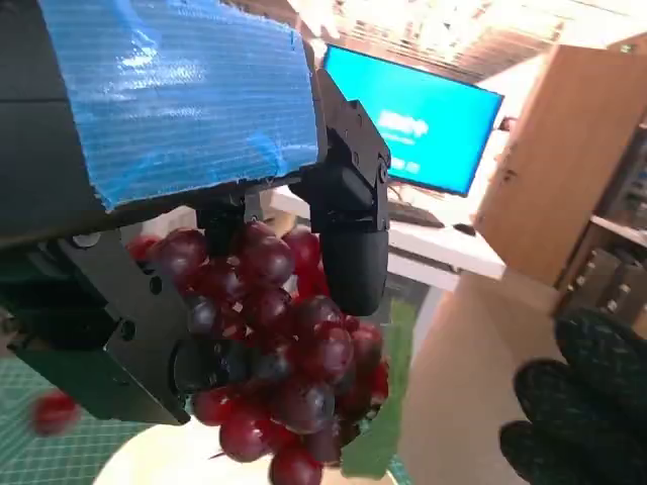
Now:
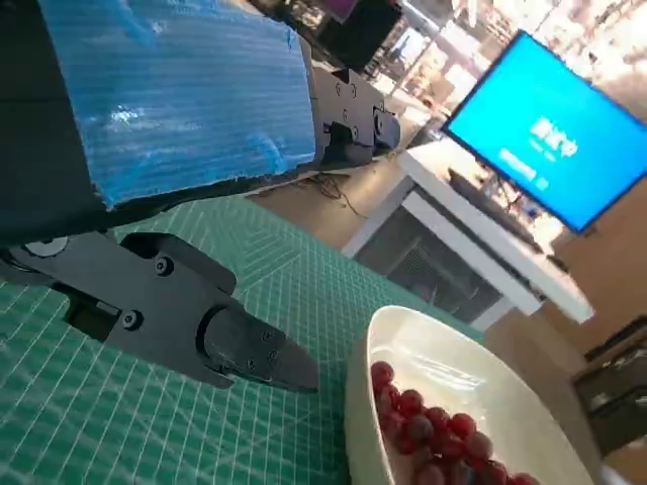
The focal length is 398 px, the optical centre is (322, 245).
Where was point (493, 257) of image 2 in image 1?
[400, 252]
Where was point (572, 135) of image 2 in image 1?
[417, 115]
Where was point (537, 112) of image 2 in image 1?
[377, 106]
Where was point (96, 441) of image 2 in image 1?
out of view
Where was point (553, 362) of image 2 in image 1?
[527, 306]
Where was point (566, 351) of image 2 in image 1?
[536, 289]
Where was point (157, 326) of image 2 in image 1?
on the gripper
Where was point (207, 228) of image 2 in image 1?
out of view
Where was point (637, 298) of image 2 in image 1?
[570, 216]
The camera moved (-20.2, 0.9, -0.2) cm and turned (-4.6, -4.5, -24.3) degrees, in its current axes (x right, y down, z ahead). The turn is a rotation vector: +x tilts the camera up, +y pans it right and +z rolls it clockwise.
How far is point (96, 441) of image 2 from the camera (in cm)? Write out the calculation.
Match in image 1: out of view, so can't triangulate
Estimated depth ≈ 17.4 cm
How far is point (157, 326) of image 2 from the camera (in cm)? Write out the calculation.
Match in image 1: it moves with the camera, so can't triangulate
Estimated depth ≈ 8.7 cm
